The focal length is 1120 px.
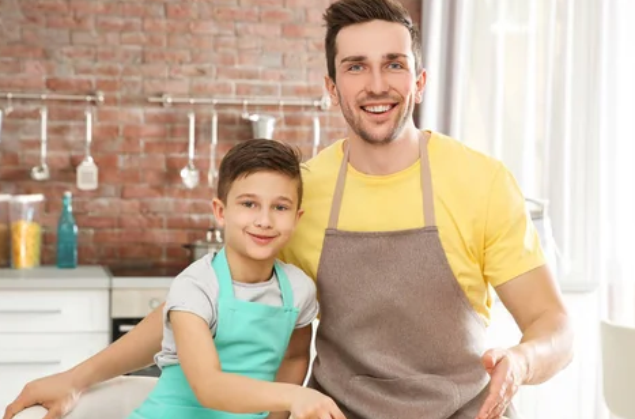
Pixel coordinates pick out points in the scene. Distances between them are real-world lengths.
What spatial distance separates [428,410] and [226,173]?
61cm

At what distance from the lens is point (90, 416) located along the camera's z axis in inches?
83.5

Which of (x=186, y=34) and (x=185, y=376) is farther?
(x=186, y=34)

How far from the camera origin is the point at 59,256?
4422 millimetres

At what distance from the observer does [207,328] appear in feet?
6.46

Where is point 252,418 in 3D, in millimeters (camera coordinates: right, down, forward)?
(-121, 387, 2069)

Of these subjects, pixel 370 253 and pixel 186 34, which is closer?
pixel 370 253

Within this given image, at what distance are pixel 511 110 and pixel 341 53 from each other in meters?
2.33

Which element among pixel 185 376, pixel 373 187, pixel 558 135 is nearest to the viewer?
pixel 185 376

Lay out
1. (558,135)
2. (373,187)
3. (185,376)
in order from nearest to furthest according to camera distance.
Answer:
(185,376) → (373,187) → (558,135)

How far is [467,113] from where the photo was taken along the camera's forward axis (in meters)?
4.60

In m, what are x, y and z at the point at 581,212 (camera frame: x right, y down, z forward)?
(1.01, 0.01, 4.25)

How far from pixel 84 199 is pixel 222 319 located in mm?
2708

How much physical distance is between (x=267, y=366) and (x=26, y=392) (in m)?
0.44

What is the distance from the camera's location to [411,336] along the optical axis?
87.6 inches

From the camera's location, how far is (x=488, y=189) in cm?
226

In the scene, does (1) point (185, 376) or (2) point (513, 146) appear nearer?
(1) point (185, 376)

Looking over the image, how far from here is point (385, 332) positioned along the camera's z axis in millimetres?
2236

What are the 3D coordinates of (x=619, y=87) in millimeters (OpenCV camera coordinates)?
(1123, -453, 4148)

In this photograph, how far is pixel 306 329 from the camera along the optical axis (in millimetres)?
2220

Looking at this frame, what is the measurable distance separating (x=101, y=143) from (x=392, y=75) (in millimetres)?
2612

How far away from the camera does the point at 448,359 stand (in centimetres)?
223

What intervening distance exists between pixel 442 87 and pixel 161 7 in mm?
1214
